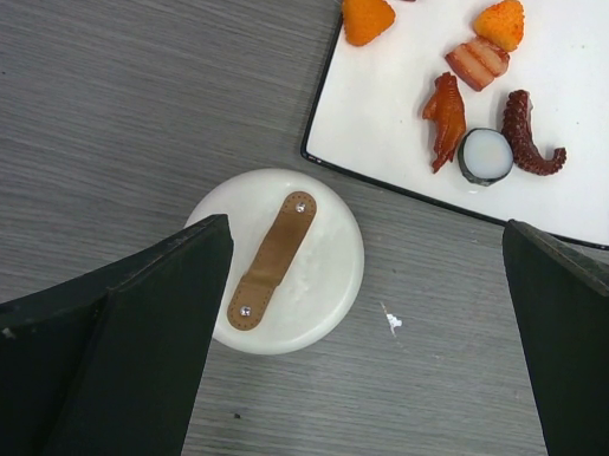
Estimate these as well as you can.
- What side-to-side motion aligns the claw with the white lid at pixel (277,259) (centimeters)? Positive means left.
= 4.8
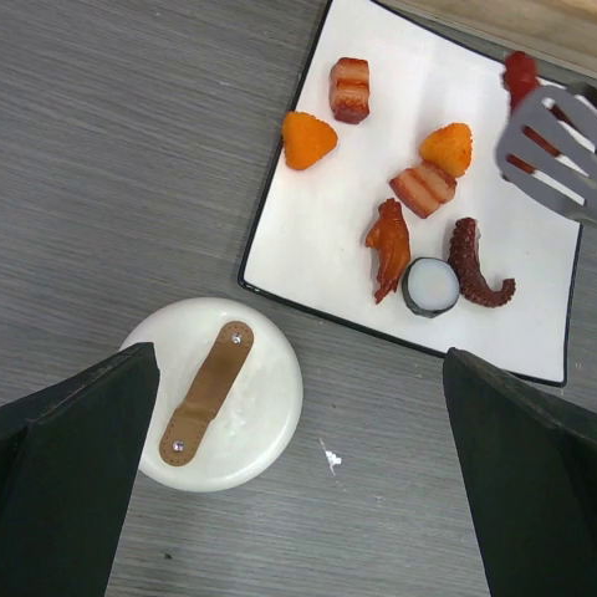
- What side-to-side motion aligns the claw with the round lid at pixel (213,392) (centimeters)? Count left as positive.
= 4.5
